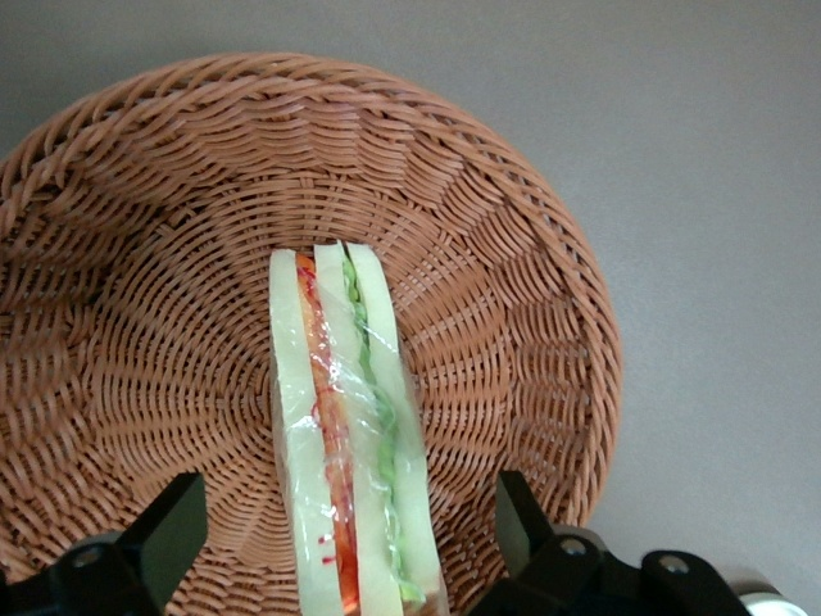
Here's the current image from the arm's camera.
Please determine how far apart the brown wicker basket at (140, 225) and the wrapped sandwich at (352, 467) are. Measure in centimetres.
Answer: The distance is about 15.5cm.
